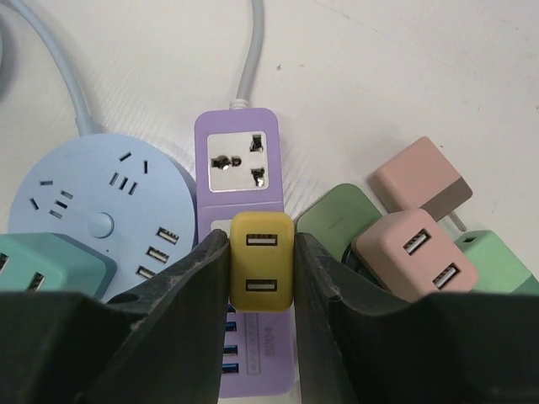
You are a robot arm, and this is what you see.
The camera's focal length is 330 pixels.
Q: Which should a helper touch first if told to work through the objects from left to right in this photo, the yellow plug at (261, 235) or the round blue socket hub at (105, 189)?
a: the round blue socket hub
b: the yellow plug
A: a
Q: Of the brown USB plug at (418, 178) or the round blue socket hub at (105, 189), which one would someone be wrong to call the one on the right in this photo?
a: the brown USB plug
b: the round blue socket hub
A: b
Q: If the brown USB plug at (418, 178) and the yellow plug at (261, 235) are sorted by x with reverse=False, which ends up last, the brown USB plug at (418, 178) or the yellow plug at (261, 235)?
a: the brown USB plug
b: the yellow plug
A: a
